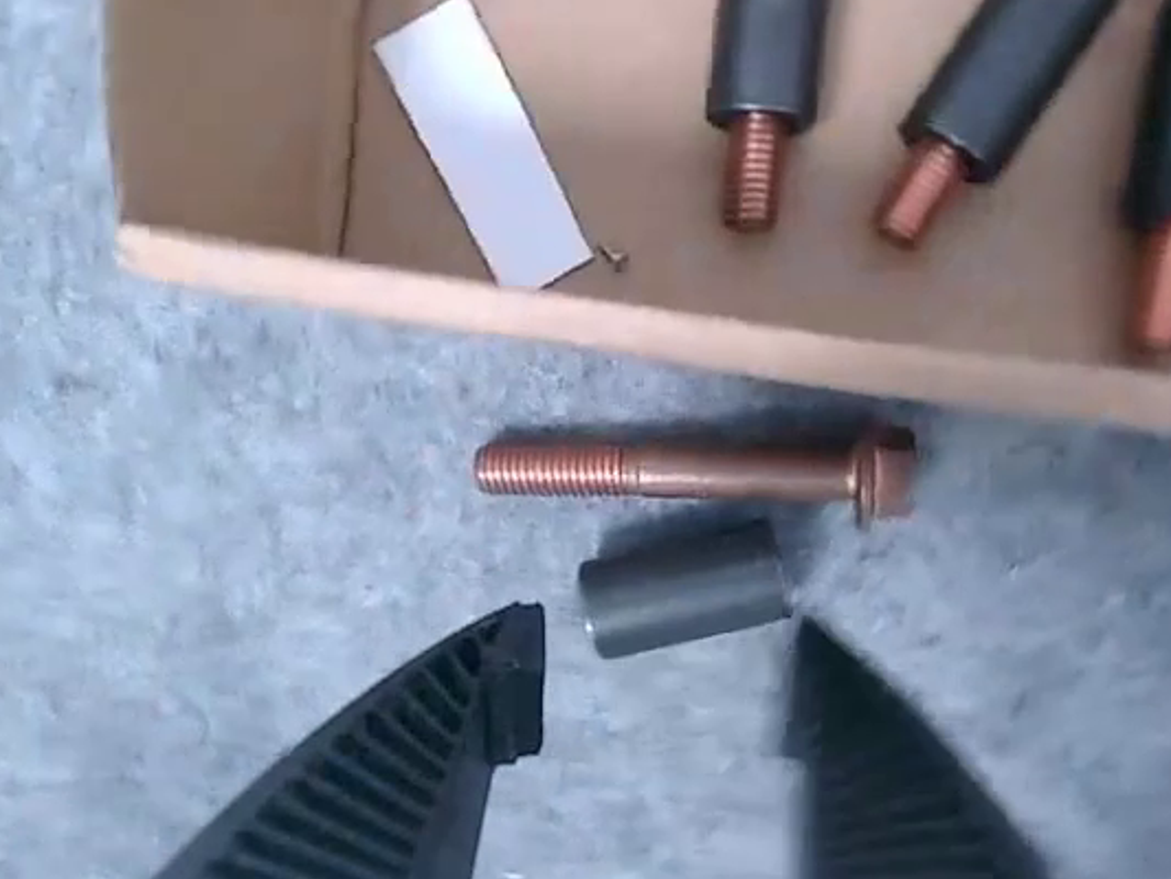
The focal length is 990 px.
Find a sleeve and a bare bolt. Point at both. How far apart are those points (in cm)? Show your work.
Sleeve: pixel (684, 585), depth: about 16.4 cm
Bare bolt: pixel (684, 473), depth: about 16.8 cm
Gap in the image plane: about 1.9 cm
Depth gap = 16.8 - 16.4 = 0.4 cm
Total distance = sqrt(gap in the image plane^2 + depth gap^2) = sqrt(1.9^2 + 0.4^2) = 1.9 cm
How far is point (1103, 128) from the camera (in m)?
0.163
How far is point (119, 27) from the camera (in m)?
0.116
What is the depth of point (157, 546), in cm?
19.0
